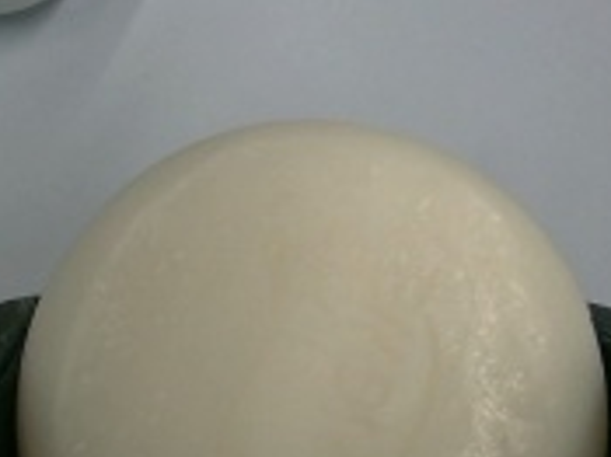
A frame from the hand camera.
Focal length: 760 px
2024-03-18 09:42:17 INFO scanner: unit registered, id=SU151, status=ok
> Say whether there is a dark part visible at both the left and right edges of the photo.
yes
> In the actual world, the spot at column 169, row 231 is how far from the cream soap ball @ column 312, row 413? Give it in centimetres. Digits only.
2.3
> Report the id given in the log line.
SU151
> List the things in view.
rounded cream object, pale grey surface, dark gripper fingers, pale object at the top-left corner
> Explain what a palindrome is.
A palindrome is a word or phrase that reads the same forwards and backwards, such as "level".
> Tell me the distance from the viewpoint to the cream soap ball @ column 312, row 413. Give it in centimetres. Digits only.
7.1
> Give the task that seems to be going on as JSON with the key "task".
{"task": "gripping or picking up a rounded cream object"}
